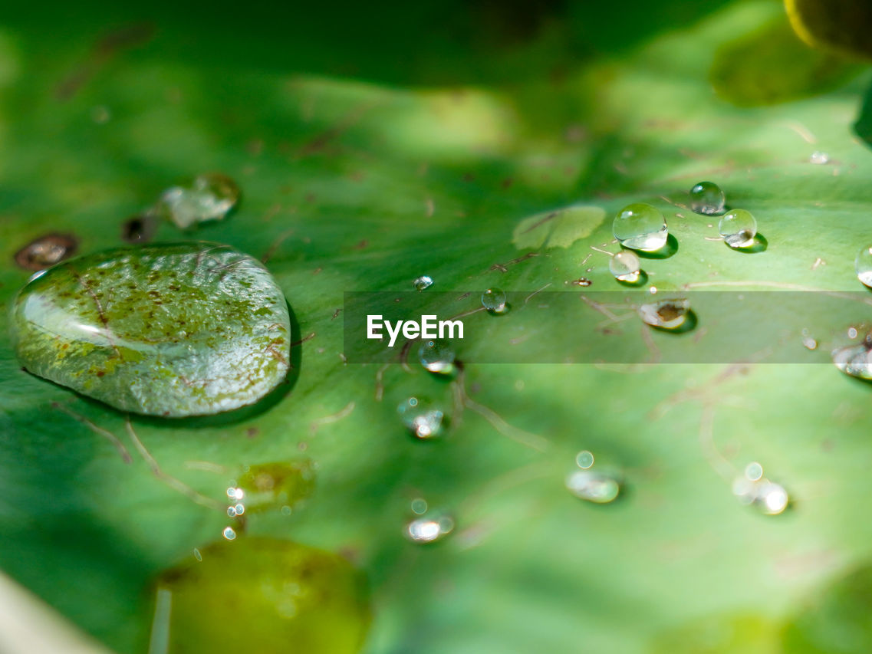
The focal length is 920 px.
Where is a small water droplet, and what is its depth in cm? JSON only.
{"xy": [199, 199], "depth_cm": 8.5}
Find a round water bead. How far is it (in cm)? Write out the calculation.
Position in the image: (156, 329)
Opposite edges: (11, 321), (287, 335)
Size in the image = √((287 − 11)² + (335 − 321)²) = 276 px
True size ≈ 2.1 cm
Distance = focal length × true size / size in the image = 920 × 2.1 / 276 = 7.0 cm
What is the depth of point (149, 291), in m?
0.071
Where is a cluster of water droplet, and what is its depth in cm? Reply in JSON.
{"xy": [760, 490], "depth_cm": 5.7}
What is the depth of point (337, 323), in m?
0.072
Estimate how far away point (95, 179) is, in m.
0.088
